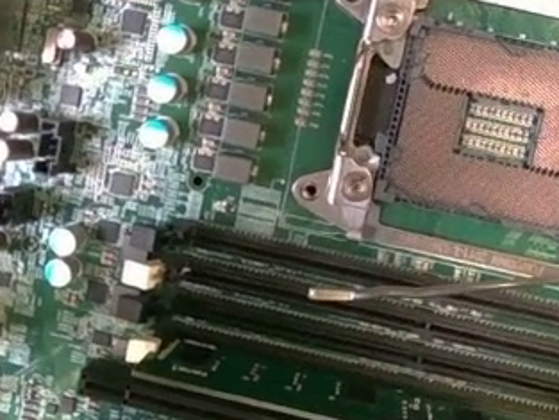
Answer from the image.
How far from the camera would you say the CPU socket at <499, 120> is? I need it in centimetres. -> 19.0
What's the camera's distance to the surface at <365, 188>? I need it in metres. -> 0.194
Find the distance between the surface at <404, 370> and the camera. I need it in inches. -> 8.0
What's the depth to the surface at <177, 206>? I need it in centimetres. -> 20.9
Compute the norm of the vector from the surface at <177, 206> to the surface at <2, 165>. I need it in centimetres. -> 5.4
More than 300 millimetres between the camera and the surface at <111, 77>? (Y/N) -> N
